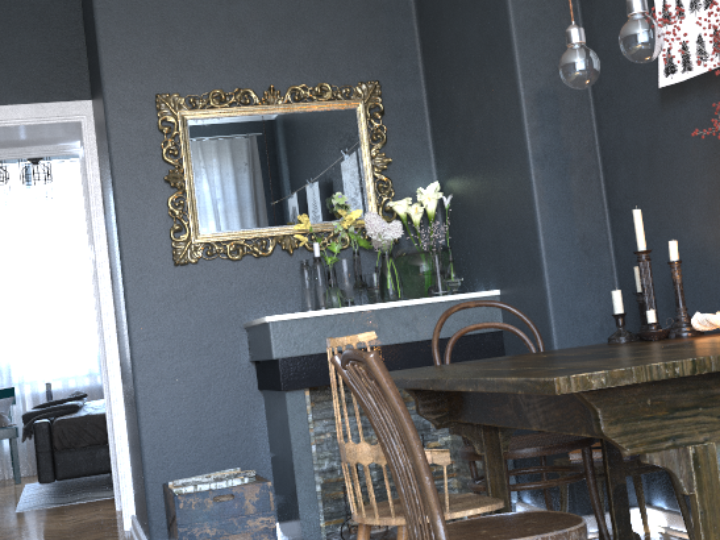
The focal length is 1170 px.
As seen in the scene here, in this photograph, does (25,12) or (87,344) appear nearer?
(25,12)

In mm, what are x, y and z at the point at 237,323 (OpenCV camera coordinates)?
(-546, 238, 5228)

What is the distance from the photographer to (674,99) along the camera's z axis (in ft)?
12.9

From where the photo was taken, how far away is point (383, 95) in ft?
18.0

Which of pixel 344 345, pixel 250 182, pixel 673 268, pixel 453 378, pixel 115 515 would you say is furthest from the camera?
pixel 115 515

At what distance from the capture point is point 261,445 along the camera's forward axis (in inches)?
205

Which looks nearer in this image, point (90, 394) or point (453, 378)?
point (453, 378)

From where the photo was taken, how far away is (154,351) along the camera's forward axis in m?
5.13

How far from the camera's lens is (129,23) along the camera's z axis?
5227 millimetres

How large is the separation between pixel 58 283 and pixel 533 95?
6.99m

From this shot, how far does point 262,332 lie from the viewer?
4817 millimetres

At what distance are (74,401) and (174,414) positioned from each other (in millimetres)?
3683

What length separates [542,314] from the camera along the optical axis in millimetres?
4473

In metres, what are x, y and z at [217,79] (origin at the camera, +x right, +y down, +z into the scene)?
(-0.65, -0.86, 5.30)

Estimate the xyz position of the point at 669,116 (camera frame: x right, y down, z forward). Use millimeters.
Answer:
(1065, -528, 3991)

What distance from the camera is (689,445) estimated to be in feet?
7.58

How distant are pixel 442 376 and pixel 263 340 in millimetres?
2119

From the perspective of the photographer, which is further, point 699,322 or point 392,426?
point 699,322

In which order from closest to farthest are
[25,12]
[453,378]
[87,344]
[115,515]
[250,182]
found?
[453,378], [250,182], [25,12], [115,515], [87,344]

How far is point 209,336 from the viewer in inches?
204

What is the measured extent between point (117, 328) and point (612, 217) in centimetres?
271

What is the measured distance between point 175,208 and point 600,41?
1.98 meters

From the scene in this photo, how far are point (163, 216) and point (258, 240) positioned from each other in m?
0.43
